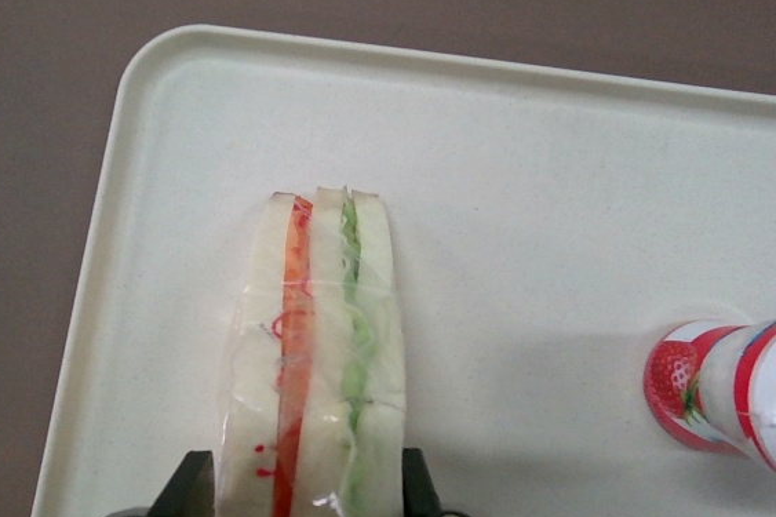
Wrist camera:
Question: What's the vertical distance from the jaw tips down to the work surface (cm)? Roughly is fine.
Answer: 6 centimetres.

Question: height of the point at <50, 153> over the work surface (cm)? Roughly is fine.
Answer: 0 centimetres.

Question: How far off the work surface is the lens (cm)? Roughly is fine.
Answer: 22 centimetres.

